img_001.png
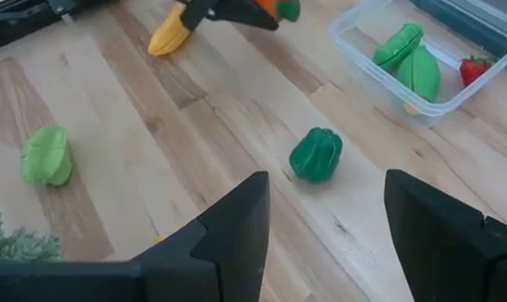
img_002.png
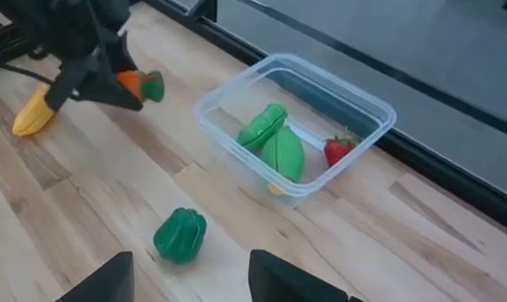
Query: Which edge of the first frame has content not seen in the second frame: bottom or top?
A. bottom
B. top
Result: A. bottom
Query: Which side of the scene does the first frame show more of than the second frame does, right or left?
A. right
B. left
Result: B. left
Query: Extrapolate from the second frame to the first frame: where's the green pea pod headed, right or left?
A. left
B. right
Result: B. right
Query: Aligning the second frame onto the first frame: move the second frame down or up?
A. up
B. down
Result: A. up
